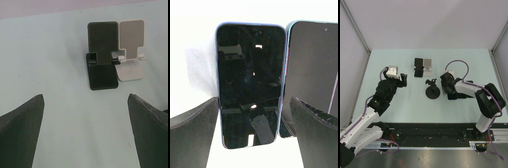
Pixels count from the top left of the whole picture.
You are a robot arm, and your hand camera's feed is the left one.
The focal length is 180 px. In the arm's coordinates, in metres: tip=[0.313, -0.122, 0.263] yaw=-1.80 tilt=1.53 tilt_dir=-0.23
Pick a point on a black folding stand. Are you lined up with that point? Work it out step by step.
Black folding stand: pixel (102, 55)
Going straight down, the gripper lands at: (85, 160)
Gap right in the image ~ 0.036 m
Gap up in the image ~ 0.202 m
Image right, in the arm's axes = (cos(yaw), sin(yaw)) = (cos(-1.80), sin(-1.80)) = (-0.227, -0.974)
Image up, in the arm's axes = (-sin(yaw), cos(yaw)) = (0.974, -0.227)
Move = gap right * image right + gap up * image up = 0.036 * (-0.227, -0.974) + 0.202 * (0.974, -0.227) = (0.189, -0.081) m
Target = tip + move = (0.313, -0.122) + (0.189, -0.081) = (0.502, -0.203) m
Distance to move = sqrt(0.189**2 + (-0.081)**2) = 0.206 m
Lined up (within 0.02 m)? 0.206 >= 0.02, so no
